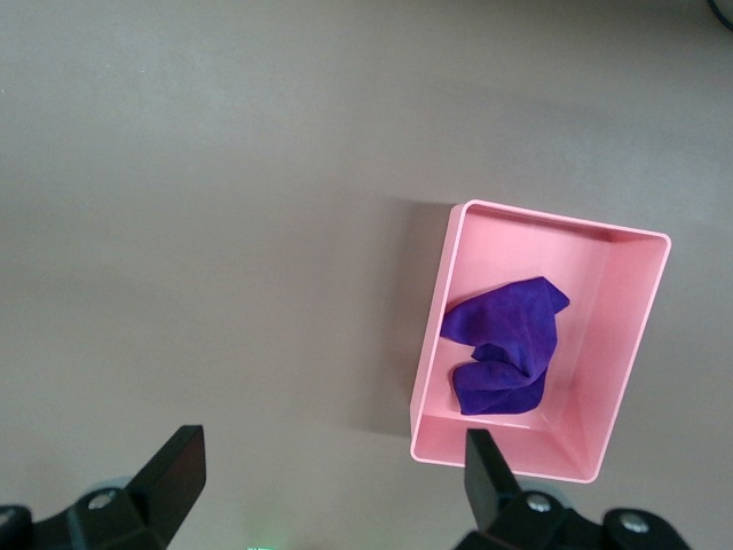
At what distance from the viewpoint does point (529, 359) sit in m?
0.555

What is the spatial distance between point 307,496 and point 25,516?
24.60 inches

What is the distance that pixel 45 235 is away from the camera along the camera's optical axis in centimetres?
57.3

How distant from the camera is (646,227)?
58.7 cm

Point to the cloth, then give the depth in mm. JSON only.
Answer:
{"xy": [504, 350], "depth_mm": 578}

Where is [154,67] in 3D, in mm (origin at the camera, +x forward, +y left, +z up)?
(532, 261, 254)

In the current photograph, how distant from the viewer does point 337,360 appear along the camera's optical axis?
619 millimetres

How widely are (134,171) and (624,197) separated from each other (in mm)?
634

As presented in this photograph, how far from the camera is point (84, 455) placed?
64.3cm

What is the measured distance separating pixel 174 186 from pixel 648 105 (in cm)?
60.9

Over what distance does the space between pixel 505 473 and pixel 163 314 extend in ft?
1.889

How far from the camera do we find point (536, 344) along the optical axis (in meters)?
0.566

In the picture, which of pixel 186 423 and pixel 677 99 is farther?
pixel 186 423

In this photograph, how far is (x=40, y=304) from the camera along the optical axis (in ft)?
1.945

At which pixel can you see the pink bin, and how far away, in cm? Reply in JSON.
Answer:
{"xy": [624, 356], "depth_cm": 53.3}

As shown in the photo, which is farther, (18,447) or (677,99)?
(18,447)

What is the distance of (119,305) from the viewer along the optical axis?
1.954ft

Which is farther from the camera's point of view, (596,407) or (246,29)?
(596,407)

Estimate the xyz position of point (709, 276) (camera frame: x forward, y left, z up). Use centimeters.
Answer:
(60.3, -46.7, 0.0)
